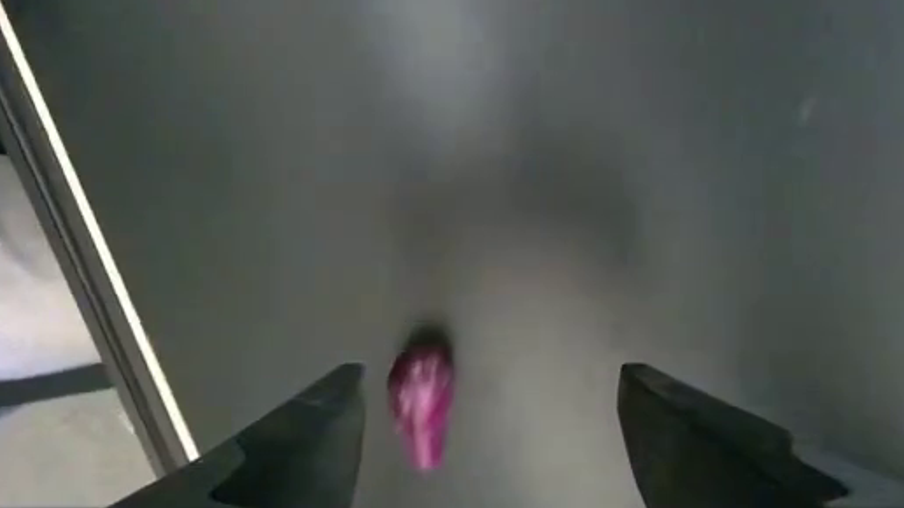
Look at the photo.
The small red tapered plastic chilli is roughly 23 mm across.
